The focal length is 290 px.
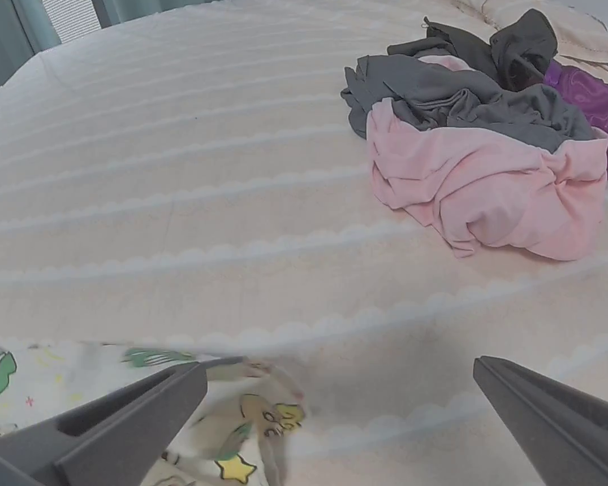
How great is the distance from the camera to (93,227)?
0.280 metres

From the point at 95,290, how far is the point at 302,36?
571mm

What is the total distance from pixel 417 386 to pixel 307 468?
91 mm

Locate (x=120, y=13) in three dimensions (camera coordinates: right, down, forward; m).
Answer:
(-0.887, -1.034, 1.006)

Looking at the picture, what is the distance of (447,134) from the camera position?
240 mm

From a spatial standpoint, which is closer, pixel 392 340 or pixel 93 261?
pixel 392 340

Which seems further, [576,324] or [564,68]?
[564,68]

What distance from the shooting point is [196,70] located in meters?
0.463

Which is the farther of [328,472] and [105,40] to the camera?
[105,40]

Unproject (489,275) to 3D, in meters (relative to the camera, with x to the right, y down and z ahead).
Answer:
(0.155, 0.030, 0.218)

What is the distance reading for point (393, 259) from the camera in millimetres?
235

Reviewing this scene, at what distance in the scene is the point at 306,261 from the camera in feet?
0.790

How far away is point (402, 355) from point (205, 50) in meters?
0.635

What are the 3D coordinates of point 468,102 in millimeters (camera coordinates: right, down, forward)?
(168, -144, 253)

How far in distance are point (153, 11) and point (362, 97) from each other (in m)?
1.345

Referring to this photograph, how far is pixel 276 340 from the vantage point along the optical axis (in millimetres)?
209

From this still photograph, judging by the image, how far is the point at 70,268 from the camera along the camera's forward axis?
0.835ft

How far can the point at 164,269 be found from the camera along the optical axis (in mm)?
247

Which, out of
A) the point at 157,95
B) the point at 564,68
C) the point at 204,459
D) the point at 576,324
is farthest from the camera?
the point at 157,95

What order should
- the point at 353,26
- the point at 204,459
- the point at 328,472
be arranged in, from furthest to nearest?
the point at 353,26
the point at 328,472
the point at 204,459

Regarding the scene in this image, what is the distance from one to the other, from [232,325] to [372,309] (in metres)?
0.106

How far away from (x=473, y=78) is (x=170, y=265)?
351 millimetres

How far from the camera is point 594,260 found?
0.210 meters
